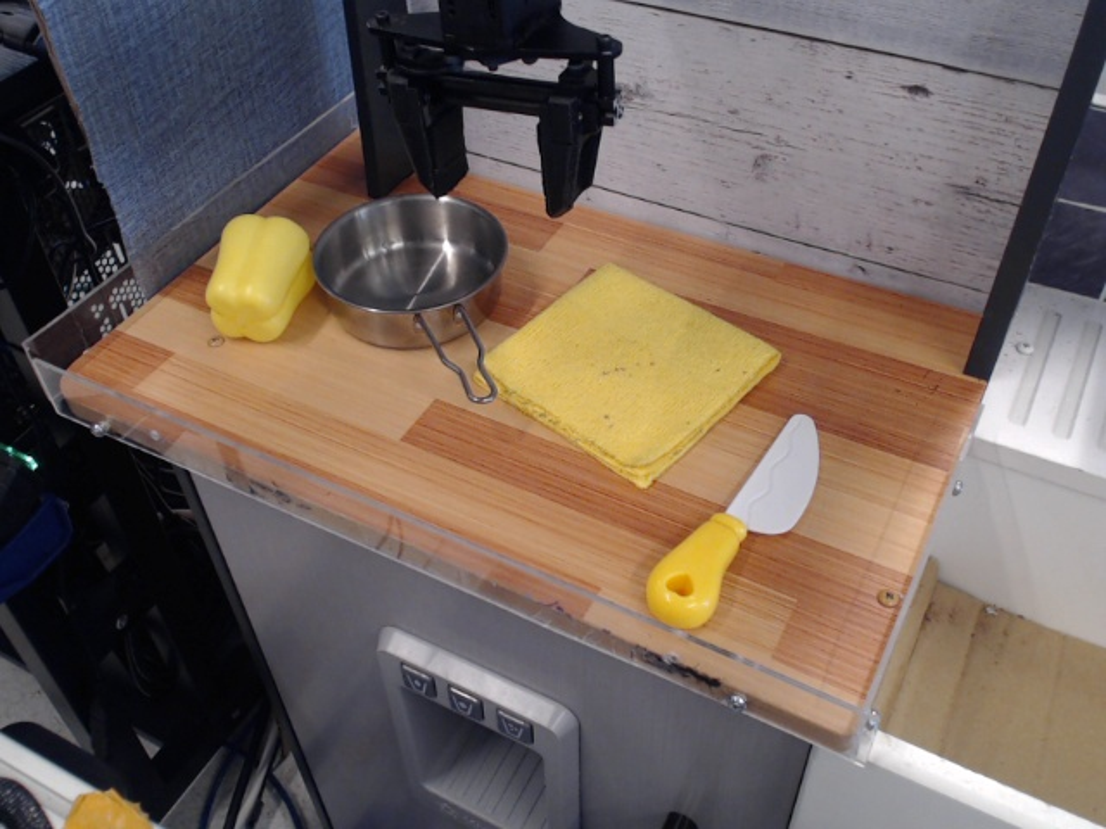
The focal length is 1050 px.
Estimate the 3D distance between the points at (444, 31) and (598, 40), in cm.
5.6
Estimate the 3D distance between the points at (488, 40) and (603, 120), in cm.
5.0
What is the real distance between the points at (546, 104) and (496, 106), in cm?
2.9
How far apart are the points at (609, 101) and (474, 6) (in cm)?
5.7
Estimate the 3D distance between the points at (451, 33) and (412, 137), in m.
0.049
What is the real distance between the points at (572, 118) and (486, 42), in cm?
4.1
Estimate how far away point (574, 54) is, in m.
0.368
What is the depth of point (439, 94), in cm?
40.6
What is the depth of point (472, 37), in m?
0.376
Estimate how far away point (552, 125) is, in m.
0.382
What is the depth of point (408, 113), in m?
0.407
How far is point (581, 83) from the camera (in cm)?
37.7
